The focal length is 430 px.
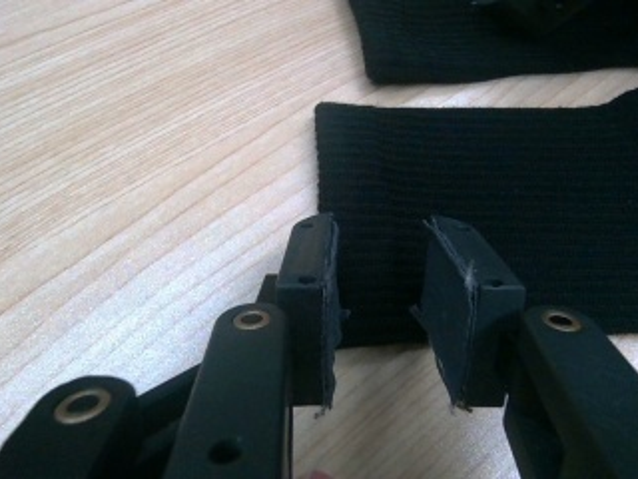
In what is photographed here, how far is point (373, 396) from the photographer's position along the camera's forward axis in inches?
3.93

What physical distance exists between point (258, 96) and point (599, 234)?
0.357ft

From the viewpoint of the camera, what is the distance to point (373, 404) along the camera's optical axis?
0.325 ft

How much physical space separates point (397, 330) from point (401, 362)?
0.011 metres

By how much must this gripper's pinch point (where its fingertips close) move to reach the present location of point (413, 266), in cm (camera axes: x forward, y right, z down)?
(-1.4, 0.6, 0.0)

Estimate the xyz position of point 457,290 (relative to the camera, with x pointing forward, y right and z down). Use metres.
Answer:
(0.074, 0.024, 0.009)

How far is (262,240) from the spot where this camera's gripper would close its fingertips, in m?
0.033

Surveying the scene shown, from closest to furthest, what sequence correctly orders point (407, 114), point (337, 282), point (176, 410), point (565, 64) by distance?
point (176, 410) → point (337, 282) → point (407, 114) → point (565, 64)

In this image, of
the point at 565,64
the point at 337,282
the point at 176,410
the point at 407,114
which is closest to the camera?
the point at 176,410

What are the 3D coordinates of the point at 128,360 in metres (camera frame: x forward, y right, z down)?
(0.107, -0.046, 0.029)

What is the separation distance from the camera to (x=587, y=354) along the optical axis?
5.9cm

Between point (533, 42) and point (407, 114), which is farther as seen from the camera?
point (533, 42)

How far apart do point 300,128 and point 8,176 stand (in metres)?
0.090

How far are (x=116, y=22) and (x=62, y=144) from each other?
58 millimetres

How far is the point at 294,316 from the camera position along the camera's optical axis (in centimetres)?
7.2

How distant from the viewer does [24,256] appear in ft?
0.400

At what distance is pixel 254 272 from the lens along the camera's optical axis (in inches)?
4.57

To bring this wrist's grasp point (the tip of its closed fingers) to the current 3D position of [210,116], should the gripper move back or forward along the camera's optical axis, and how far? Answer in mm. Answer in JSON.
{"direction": "forward", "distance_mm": 30}

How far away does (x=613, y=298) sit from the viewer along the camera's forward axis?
92mm

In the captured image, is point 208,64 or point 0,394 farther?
point 208,64

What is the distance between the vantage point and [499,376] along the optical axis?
0.230ft

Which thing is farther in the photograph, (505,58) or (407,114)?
(505,58)

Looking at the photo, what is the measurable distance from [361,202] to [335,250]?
0.73 inches

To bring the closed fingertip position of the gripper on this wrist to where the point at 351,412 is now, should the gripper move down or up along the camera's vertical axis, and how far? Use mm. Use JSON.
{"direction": "down", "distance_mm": 33}

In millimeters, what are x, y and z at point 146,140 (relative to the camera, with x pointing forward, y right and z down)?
(139, -54, -31)

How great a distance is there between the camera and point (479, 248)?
0.080 m

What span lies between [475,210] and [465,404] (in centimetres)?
4.9
